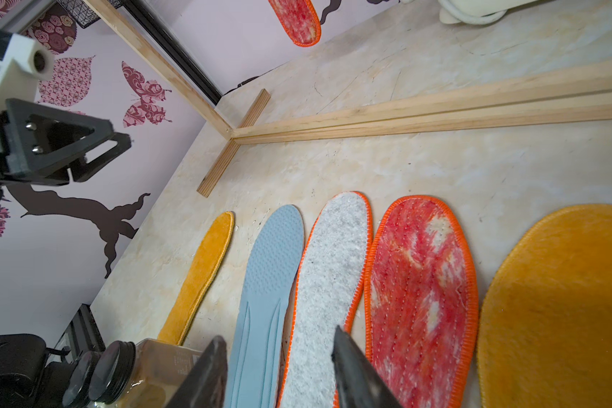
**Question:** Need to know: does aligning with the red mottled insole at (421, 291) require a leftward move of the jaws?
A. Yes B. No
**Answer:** B

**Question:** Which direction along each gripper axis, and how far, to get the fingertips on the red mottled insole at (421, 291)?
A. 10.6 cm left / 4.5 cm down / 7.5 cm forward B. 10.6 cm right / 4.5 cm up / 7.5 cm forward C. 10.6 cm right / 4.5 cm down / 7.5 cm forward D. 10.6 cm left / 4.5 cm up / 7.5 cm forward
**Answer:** C

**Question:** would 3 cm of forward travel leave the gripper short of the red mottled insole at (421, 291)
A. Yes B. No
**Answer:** A

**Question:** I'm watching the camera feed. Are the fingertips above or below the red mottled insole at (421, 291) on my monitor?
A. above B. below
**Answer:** B

